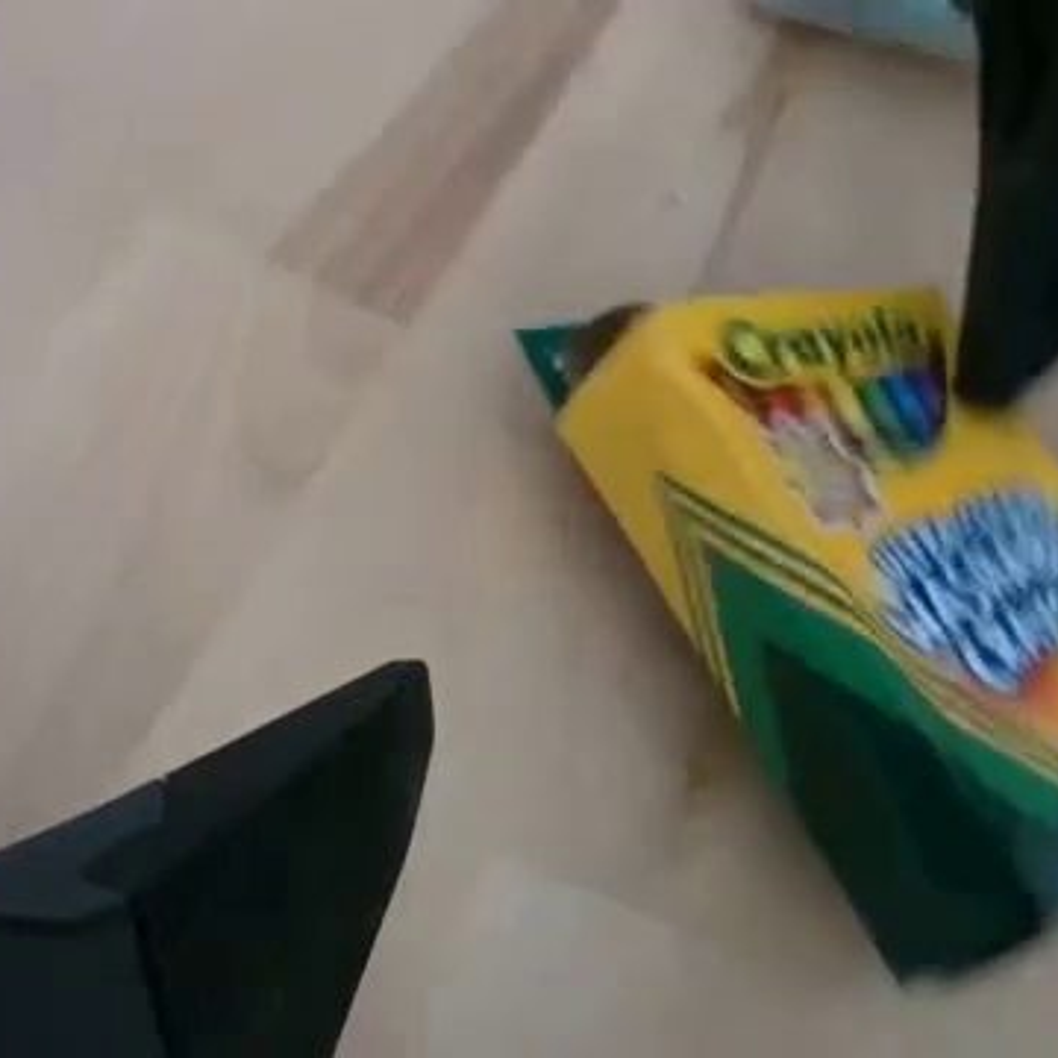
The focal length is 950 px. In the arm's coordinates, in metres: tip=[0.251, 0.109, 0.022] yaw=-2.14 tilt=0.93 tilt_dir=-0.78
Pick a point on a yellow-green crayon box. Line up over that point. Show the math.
Yellow-green crayon box: pixel (903, 589)
Going straight down, the gripper lands at: (672, 780)
Offset right in the picture ≈ 0.027 m
Offset up in the picture ≈ 0.023 m
Picture right, in the arm's axes = (cos(yaw), sin(yaw)) = (cos(-2.14), sin(-2.14)) = (-0.539, -0.842)
Picture up, in the arm's axes = (-sin(yaw), cos(yaw)) = (0.842, -0.539)
Move = offset right × picture right + offset up × picture up = 0.027 × (-0.539, -0.842) + 0.023 × (0.842, -0.539) = (0.005, -0.035) m
New position = tip + move = (0.251, 0.109) + (0.005, -0.035) = (0.256, 0.074) m
Distance to move = √(0.005² + (-0.035)²) = 0.035 m
Lined up to begin with (within 0.02 m)? 0.035 ≥ 0.02, so no
